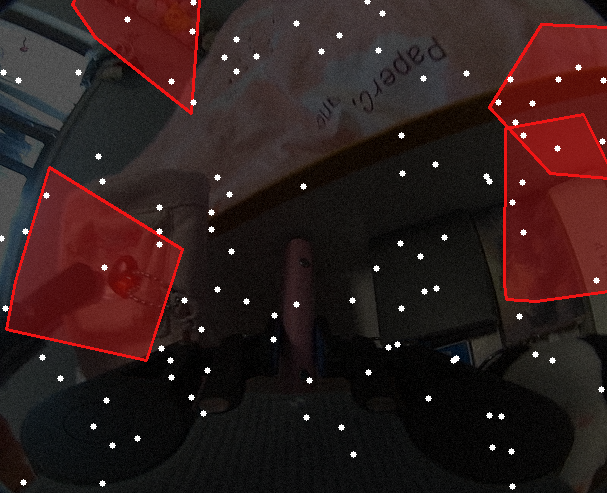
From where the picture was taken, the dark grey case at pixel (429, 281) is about 0.158 meters away.
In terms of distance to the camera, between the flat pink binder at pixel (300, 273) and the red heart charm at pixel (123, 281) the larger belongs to the flat pink binder.
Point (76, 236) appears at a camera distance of 0.109 meters.
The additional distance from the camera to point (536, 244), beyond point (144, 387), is 0.072 meters.
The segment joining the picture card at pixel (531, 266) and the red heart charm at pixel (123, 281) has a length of 0.220 meters.
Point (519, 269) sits 0.134 meters from the camera.
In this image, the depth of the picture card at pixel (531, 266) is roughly 0.129 meters.
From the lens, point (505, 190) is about 0.137 meters away.
